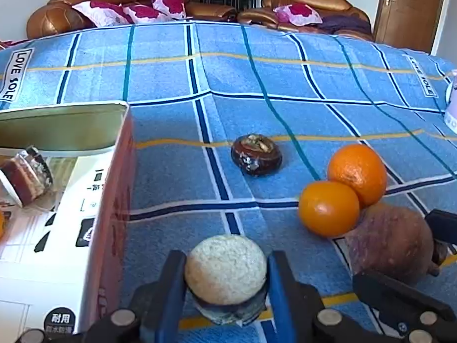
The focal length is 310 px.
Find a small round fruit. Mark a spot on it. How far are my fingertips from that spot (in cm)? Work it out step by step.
Where the fingertips would meet: pixel (225, 262), depth ~ 13.1 cm
Small round fruit: pixel (328, 204), depth ~ 17.5 cm
Forward = object depth - fingertip depth = 17.5 - 13.1 = 4.4 cm
Right of the fingertips ~ 6.1 cm
Down from the fingertips ~ -2.2 cm
Distance = sqrt(forward**2 + right**2 + down**2) = sqrt(4.4**2 + 6.1**2 + (-2.2)**2) = 7.8 cm
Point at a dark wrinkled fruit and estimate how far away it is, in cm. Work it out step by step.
Position in the image: (255, 152)
Edges: (239, 137), (272, 171)
Size in pixels = sqrt((272 - 239)**2 + (171 - 137)**2) = 47 px
Physical size ~ 3.6 cm
Distance = focal length * physical size / size in pixels = 310 * 3.6 / 47 = 23.7 cm
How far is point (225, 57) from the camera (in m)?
0.359
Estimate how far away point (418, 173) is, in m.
0.249
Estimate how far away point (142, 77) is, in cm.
33.4
